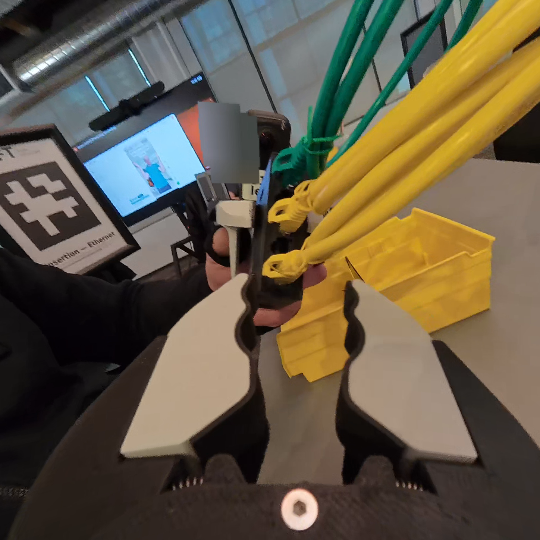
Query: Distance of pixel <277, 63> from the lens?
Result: It's about 4544 millimeters away.
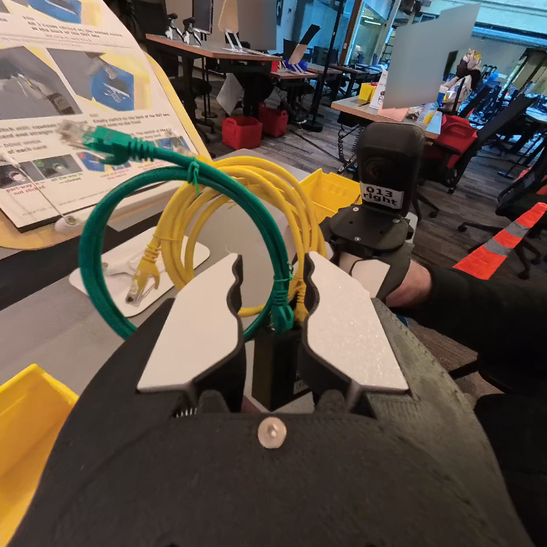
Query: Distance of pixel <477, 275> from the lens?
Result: It's about 1347 millimeters away.
